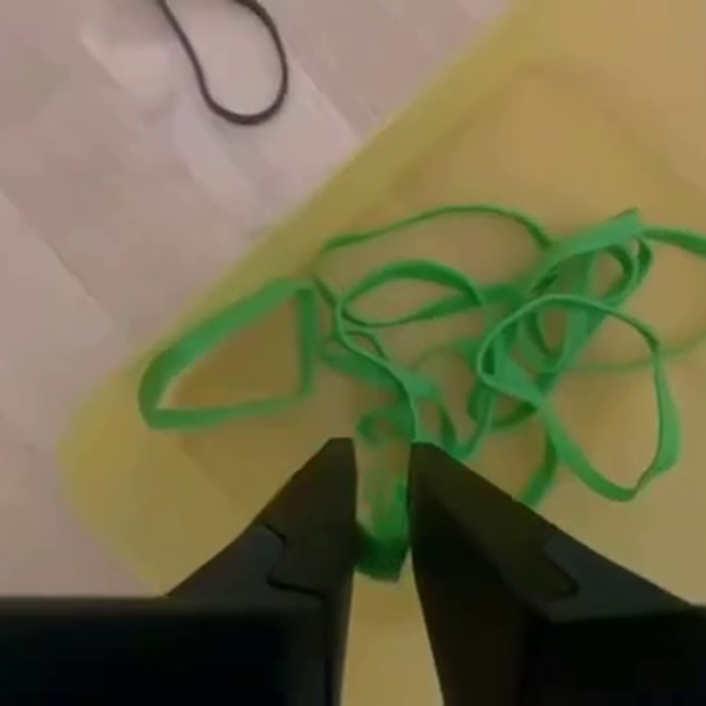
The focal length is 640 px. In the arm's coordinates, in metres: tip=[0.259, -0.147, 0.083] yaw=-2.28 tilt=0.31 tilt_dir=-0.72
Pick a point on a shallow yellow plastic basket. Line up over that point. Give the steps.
Shallow yellow plastic basket: at (687, 108)
Spot straight below the gripper: (363, 400)
Offset right in the image ~ 0.100 m
Offset up in the image ~ 0.090 m
Image right, in the arm's axes = (cos(yaw), sin(yaw)) = (cos(-2.28), sin(-2.28)) = (-0.651, -0.759)
Image up, in the arm's axes = (-sin(yaw), cos(yaw)) = (0.759, -0.651)
Move = offset right * image right + offset up * image up = 0.100 * (-0.651, -0.759) + 0.090 * (0.759, -0.651) = (0.003, -0.134) m
Target = tip + move = (0.259, -0.147) + (0.003, -0.134) = (0.262, -0.281) m
Distance to move = sqrt(0.003**2 + (-0.134)**2) = 0.134 m
Lined up already (within 0.02 m)? 0.134 >= 0.02, so no
